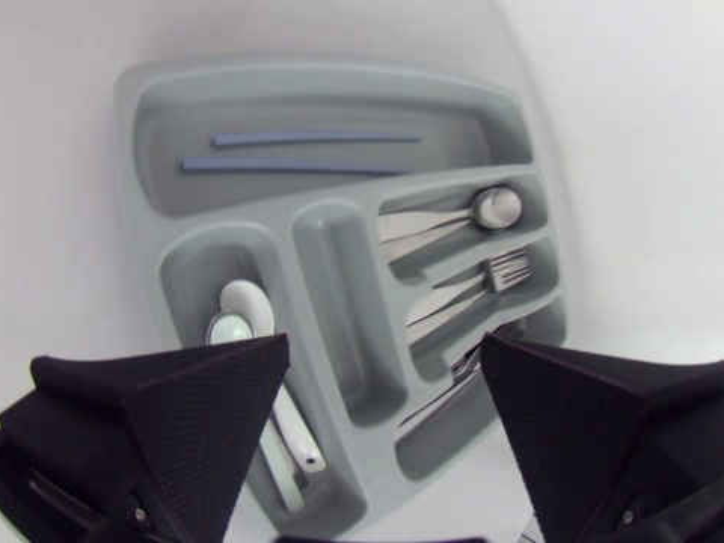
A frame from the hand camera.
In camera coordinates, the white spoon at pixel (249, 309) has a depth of 0.171 m.
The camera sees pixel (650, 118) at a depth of 0.366 m.
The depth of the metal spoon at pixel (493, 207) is 0.309 m.
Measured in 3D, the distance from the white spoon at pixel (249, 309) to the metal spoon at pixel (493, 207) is 0.244 m.
